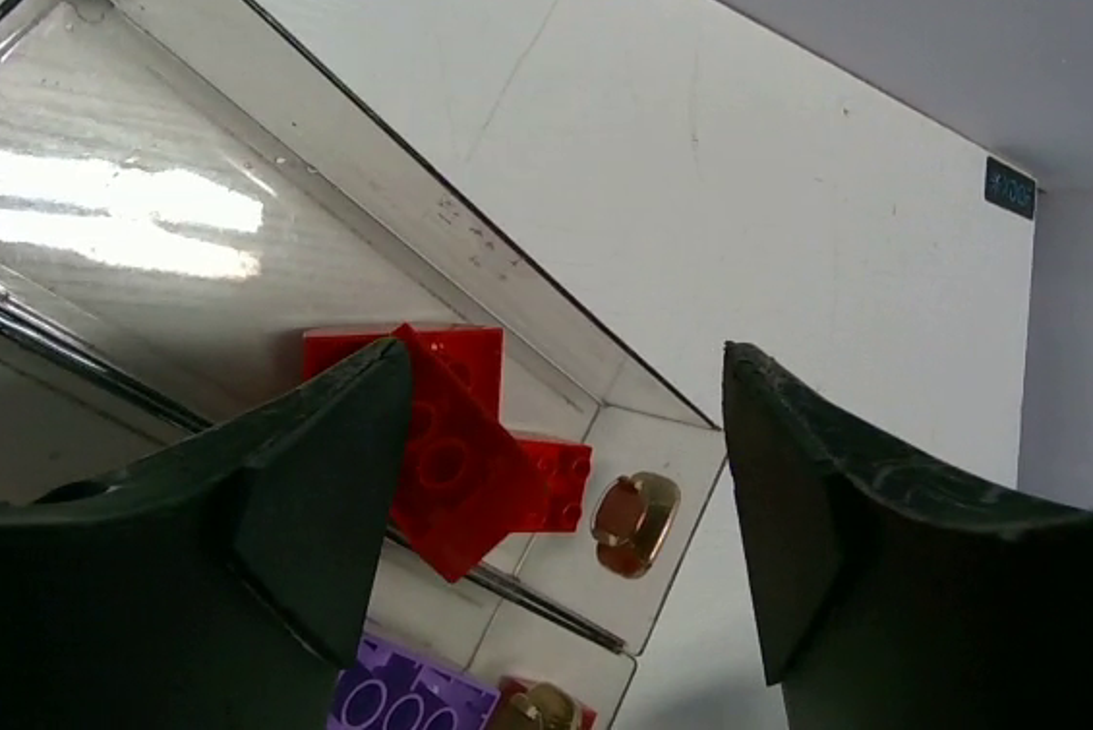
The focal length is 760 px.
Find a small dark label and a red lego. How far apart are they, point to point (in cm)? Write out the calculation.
Small dark label: at (1006, 188), depth ≈ 59.7 cm
Red lego: at (563, 463), depth ≈ 27.2 cm
Difference across the image ≈ 36.5 cm
Depth difference = 59.7 - 27.2 = 32.5 cm
Total distance = √(difference across the image² + depth difference²) = √(36.5² + 32.5²) = 48.9 cm
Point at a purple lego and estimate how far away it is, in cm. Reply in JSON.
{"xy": [393, 690], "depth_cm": 20.2}
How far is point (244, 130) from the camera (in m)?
0.214
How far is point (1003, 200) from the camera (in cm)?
59.1
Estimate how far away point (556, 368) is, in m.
0.293
